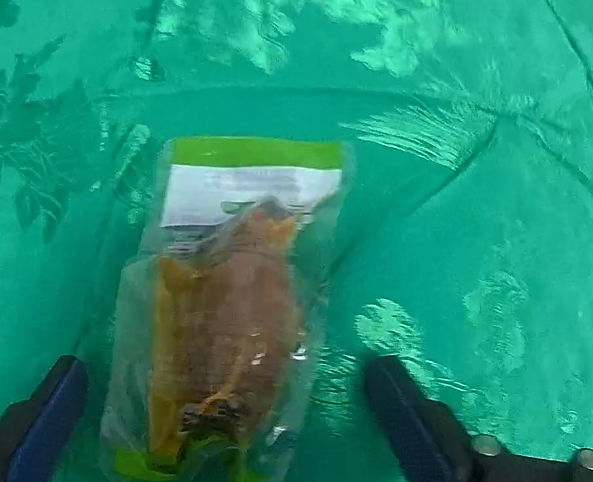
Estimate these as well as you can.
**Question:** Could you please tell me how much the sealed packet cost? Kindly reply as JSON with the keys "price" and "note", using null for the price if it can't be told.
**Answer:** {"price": null, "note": "The price can't be told from the photo."}

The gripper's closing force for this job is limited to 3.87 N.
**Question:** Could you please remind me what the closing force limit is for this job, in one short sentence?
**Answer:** The closing force limit is 3.87 N.

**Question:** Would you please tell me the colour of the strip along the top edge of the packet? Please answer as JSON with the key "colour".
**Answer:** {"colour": "green"}

**Question:** Which would the camera see as farther away: the green-topped snack pouch at (223,315) or the surface at (480,317)? Return JSON.
**Answer:** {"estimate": "surface at (480,317)"}

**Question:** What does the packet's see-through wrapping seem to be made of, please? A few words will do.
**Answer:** Thin, clear plastic

**Question:** The surface at (108,177) — depth (centimeters)? Return JSON.
**Answer:** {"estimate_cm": 14.2}

**Question:** Taking depth into account, what's the distance between the surface at (108,177) and the surface at (480,317) (centimeters)? Return JSON.
**Answer:** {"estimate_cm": 14.5}

**Question:** does the surface at (10,39) sit further than 9 centimetres away from the lens
Return JSON.
**Answer:** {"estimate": true}

